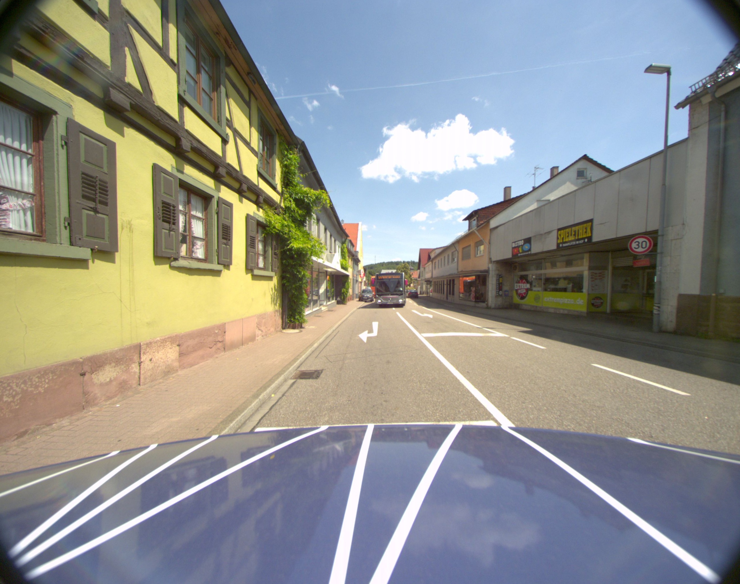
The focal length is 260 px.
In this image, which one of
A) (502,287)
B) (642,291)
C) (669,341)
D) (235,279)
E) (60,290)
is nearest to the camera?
(60,290)

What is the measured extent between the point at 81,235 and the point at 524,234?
59.1 feet

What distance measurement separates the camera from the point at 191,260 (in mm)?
5036

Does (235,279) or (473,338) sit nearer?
(235,279)

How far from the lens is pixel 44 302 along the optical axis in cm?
267

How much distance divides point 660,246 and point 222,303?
41.3 ft

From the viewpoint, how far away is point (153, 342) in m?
3.97

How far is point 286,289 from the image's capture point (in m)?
8.97

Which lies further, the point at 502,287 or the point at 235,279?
the point at 502,287

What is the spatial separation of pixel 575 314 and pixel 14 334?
17840 mm

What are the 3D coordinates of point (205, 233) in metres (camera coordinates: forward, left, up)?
(5.22, 3.33, 1.22)

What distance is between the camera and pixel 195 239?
5.10 metres

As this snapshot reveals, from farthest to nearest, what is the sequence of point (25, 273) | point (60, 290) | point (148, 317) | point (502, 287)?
point (502, 287) > point (148, 317) > point (60, 290) > point (25, 273)

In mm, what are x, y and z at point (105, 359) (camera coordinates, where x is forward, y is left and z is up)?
(3272, 3345, -813)

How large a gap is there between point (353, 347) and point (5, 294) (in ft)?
20.1

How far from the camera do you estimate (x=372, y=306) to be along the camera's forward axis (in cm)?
2494

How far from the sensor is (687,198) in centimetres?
756

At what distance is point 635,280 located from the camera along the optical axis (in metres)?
14.5

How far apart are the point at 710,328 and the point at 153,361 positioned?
1280cm

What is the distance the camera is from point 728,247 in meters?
6.73

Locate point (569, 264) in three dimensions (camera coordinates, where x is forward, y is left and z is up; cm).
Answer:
(1898, -1446, 224)

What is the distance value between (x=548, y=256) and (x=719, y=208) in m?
7.87

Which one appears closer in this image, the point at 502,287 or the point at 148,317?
the point at 148,317
